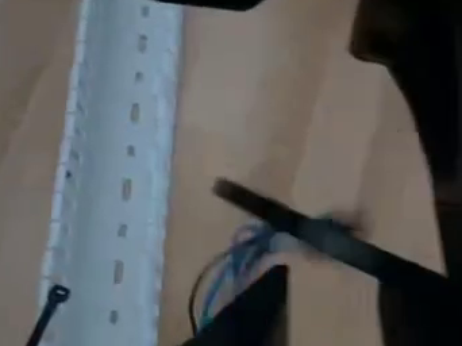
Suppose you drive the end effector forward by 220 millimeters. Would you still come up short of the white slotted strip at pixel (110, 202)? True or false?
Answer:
False
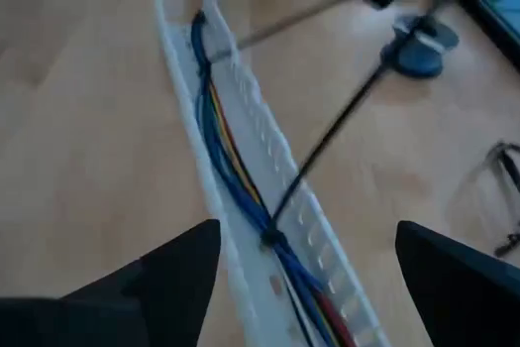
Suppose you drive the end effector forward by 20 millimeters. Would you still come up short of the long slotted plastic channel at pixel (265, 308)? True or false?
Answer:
True
